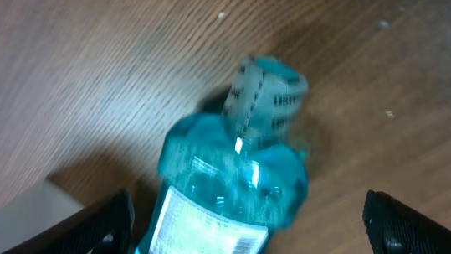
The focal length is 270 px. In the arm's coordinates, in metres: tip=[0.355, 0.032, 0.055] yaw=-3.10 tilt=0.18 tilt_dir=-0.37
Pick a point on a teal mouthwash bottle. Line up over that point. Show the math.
Teal mouthwash bottle: pixel (232, 179)
Where the gripper would land: (266, 156)
Offset right in the picture ~ -0.016 m
Offset up in the picture ~ -0.012 m
Picture right, in the arm's axes = (cos(yaw), sin(yaw)) = (cos(-3.10), sin(-3.10)) = (-0.999, -0.042)
Picture up, in the arm's axes = (-sin(yaw), cos(yaw)) = (0.042, -0.999)
Move = offset right * picture right + offset up * picture up = -0.016 * (-0.999, -0.042) + (-0.012) * (0.042, -0.999) = (0.015, 0.013) m
Target = tip + move = (0.355, 0.032) + (0.015, 0.013) = (0.370, 0.045) m
Length of the move = sqrt(0.015**2 + 0.013**2) = 0.01985 m
Lined up before moving (within 0.02 m)? 0.01985 < 0.02, so yes
